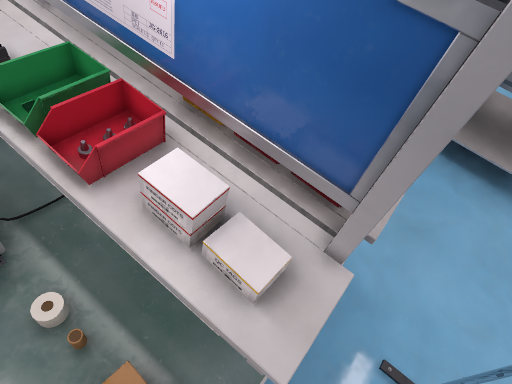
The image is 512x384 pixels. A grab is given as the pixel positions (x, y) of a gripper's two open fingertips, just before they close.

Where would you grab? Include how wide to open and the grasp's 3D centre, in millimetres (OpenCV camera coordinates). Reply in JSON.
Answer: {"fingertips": [[32, 325], [69, 297]], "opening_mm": 89, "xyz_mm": [-483, 281, 794]}

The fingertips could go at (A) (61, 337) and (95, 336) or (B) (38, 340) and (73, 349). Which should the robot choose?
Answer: A

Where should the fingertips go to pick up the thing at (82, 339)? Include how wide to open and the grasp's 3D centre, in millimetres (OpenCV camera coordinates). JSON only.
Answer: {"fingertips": [[67, 349], [89, 331]], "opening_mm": 53, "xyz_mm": [-406, 338, 769]}

